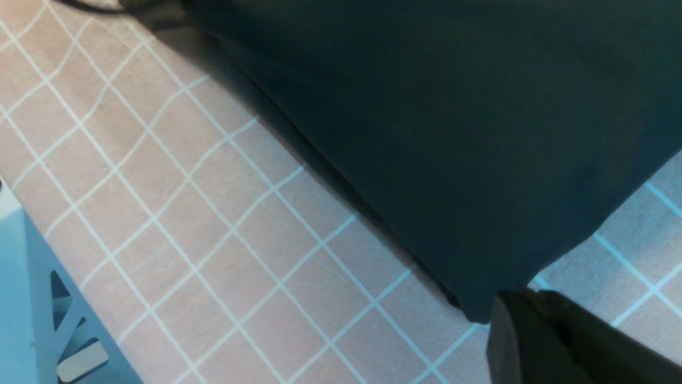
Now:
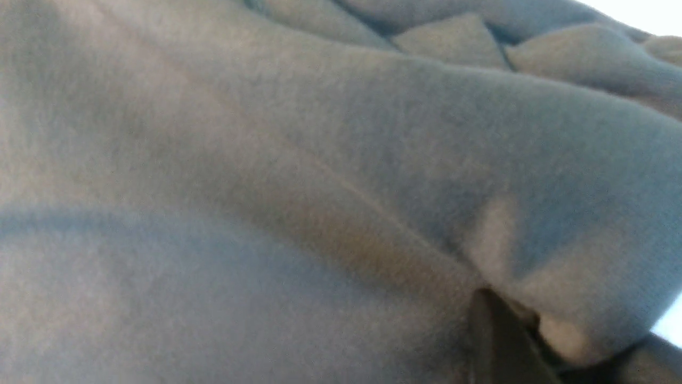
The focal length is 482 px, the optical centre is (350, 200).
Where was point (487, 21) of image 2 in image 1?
out of view
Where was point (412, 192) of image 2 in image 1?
out of view
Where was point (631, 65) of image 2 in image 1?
out of view
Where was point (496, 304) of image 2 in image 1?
on the gripper
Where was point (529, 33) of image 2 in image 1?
out of view
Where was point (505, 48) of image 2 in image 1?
out of view
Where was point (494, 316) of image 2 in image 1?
on the gripper
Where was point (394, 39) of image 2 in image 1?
out of view
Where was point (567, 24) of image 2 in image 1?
out of view
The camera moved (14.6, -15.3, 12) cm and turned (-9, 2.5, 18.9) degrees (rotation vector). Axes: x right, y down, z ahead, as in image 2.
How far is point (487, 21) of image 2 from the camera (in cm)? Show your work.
Same point in image 1: out of view, so can't triangulate
Depth by eye ≈ 13.5 cm
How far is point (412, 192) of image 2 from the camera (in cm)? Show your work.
Same point in image 1: out of view, so can't triangulate
Depth by eye ≈ 11.3 cm
